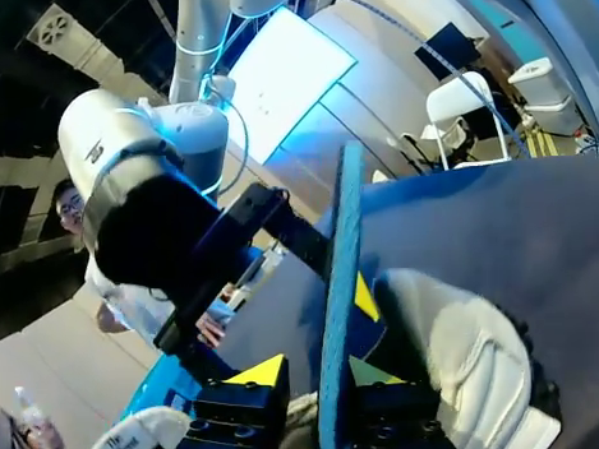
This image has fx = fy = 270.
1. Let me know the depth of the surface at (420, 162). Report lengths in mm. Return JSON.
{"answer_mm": 1832}
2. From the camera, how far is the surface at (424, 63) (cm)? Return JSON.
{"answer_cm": 199.4}
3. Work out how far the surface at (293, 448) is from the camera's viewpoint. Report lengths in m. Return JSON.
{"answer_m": 0.107}
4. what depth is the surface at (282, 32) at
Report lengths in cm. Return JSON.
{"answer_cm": 143.6}
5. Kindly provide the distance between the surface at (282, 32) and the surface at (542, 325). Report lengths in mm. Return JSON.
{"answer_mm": 1894}
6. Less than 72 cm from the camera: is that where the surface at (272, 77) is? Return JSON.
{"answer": false}
